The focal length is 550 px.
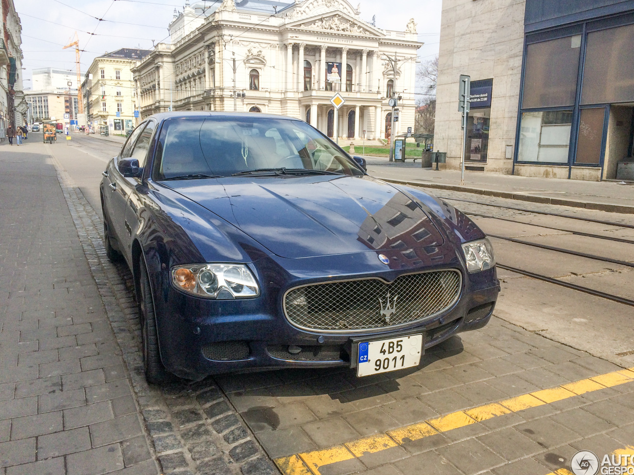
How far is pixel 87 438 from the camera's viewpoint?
2.68 metres

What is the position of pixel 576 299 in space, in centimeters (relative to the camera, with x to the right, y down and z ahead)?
(242, 58, 508)

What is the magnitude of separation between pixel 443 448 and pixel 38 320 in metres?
3.30

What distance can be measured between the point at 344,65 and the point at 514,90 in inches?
2327

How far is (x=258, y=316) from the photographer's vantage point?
266 centimetres

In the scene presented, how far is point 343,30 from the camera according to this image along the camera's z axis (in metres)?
75.8

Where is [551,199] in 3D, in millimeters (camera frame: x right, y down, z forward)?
(5427, -871, 12639)

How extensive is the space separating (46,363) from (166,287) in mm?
1346

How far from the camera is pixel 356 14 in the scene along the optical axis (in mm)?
78889

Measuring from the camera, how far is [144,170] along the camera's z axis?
4.10 m

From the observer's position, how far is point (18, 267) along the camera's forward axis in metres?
5.92

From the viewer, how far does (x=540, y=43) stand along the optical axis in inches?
763

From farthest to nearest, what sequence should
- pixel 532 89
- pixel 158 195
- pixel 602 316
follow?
1. pixel 532 89
2. pixel 602 316
3. pixel 158 195

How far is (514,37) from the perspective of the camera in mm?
20393

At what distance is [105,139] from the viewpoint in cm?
6811

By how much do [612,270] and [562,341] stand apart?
2.70 metres

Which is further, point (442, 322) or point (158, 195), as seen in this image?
point (158, 195)

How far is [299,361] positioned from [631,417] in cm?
177

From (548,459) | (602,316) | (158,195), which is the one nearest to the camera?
(548,459)

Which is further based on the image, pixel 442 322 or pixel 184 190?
pixel 184 190

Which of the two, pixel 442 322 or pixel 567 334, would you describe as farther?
pixel 567 334

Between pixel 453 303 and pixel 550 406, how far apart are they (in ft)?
2.50

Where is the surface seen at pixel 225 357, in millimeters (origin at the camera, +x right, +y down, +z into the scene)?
(-457, 605, 2747)
